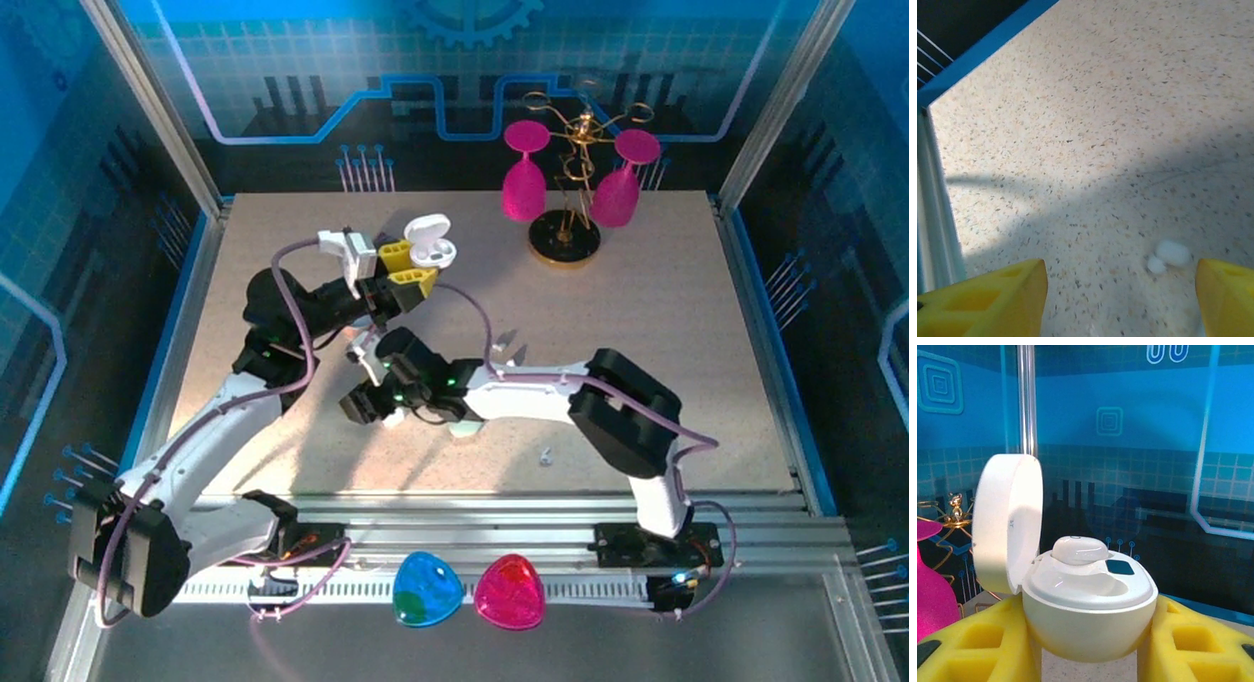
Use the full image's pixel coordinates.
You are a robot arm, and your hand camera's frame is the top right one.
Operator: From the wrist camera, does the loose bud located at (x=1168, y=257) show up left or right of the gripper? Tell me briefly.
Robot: Pretty sure it's right.
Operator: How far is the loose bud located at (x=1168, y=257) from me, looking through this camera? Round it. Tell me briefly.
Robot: Roughly 7 inches.
